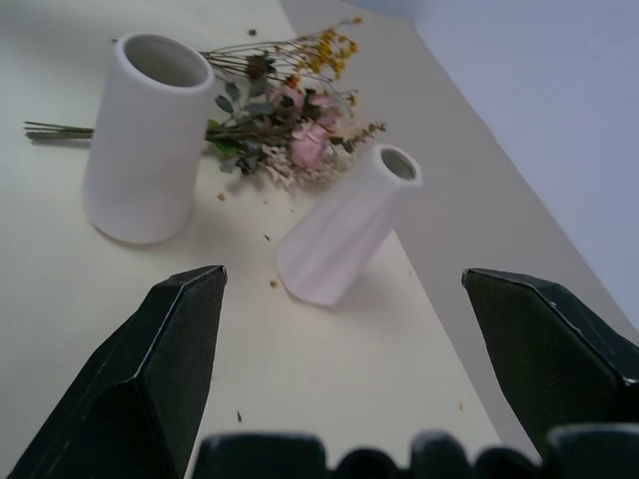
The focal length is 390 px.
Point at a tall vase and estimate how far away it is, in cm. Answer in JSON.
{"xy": [147, 142], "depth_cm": 23.9}
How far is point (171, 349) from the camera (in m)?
0.07
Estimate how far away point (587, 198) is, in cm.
62.8
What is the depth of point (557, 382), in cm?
7.0
